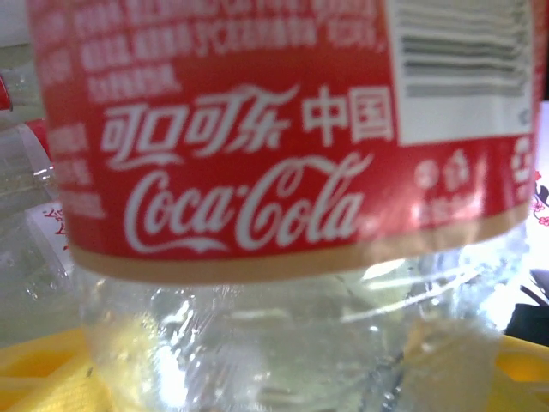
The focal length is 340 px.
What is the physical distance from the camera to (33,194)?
0.715 feet

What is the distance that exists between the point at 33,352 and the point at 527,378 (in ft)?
0.243

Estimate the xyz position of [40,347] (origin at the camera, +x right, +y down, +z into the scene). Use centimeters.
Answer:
(-3.6, 2.2, 5.2)

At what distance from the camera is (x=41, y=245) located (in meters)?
0.191

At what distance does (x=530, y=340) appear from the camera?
29.3 cm

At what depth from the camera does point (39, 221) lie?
19.5 centimetres

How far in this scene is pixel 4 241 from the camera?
18.9 cm

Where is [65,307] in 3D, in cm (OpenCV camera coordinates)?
(-11.9, 5.8, 19.0)

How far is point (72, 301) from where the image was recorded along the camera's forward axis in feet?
0.626

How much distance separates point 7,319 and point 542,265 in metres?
0.759

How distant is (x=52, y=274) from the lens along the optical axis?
7.50 inches

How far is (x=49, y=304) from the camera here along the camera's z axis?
18.9cm

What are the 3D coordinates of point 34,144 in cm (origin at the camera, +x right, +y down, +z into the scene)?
(-15.2, -3.9, 21.1)

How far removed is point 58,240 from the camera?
0.194 meters

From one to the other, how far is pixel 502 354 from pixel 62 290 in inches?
8.30
